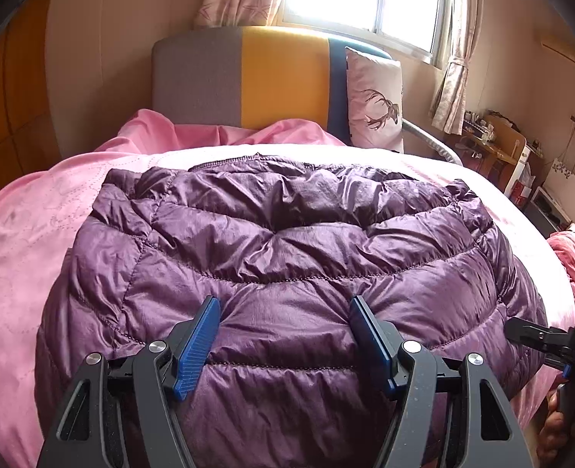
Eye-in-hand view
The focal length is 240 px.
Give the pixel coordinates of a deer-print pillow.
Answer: (375,101)
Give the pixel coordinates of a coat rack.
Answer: No coat rack in view, so I can't say.
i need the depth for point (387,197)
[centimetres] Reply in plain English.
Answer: Seen from the camera, point (387,197) lies at a depth of 19.6 centimetres.
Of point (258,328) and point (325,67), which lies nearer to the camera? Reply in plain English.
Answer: Between point (258,328) and point (325,67), the one that comes first in depth is point (258,328).
